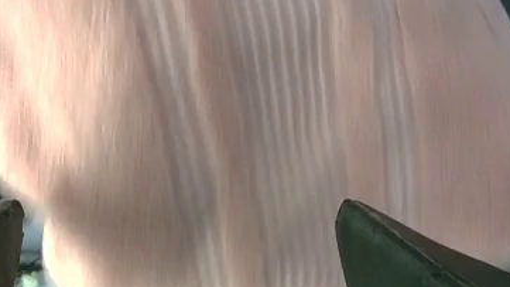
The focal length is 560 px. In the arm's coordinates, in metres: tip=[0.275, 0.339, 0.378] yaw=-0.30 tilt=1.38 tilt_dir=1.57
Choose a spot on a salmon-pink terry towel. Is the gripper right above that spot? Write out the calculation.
Salmon-pink terry towel: pixel (184, 26)
Where the gripper would land: right of the picture
Error right in the picture ≈ 0.024 m (measured in the arm's xy plane; from this camera angle, the point appears left of the landing spot)
Error up in the picture ≈ 0.041 m
Picture right, in the arm's axes = (cos(yaw), sin(yaw)) = (cos(-0.30), sin(-0.30)) = (0.955, -0.296)
Picture up, in the arm's axes = (-sin(yaw), cos(yaw)) = (0.296, 0.955)
Move = error right × picture right + error up × picture up = 0.024 × (0.955, -0.296) + 0.041 × (0.296, 0.955) = (0.035, 0.032) m
New position = tip + move = (0.275, 0.339) + (0.035, 0.032) = (0.310, 0.371) m
Length of the move = √(0.035² + 0.032²) = 0.047 m
Lined up (within 0.02 m)? 0.047 ≥ 0.02, so no
